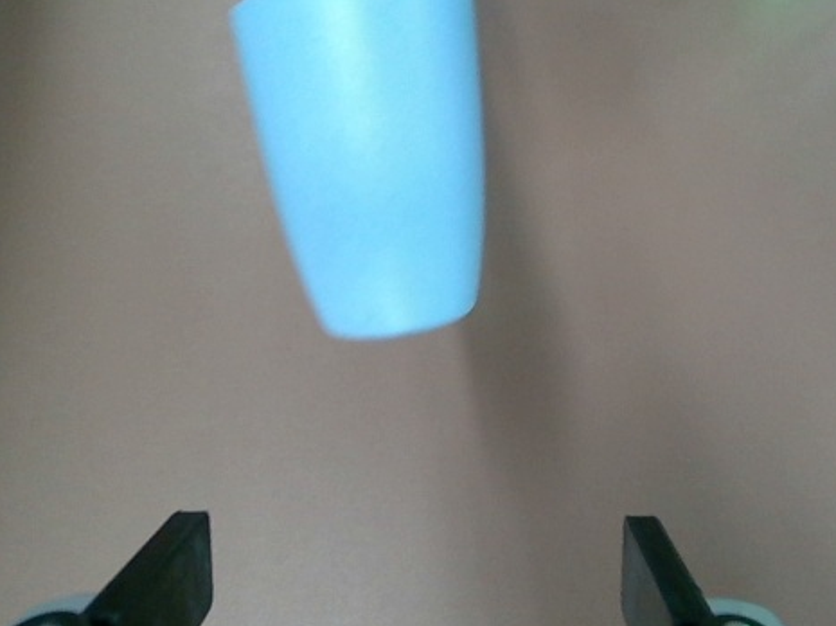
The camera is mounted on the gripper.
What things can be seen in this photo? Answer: A light blue tapered object resembling a cup, two dark gripper fingers, and a plain brownish-grey surface.
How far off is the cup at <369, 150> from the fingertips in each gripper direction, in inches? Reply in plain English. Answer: Shift 1.1 inches to the left, 3.8 inches up and 4.9 inches forward.
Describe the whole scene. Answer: A smooth, light blue, tapered object that looks like a cup extends down from the top edge over a plain brownish-grey surface, with a soft shadow to its right. Two dark gripper fingers show at the bottom left and bottom right, with an open gap between them.
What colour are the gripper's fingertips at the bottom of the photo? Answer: Black or very dark grey.
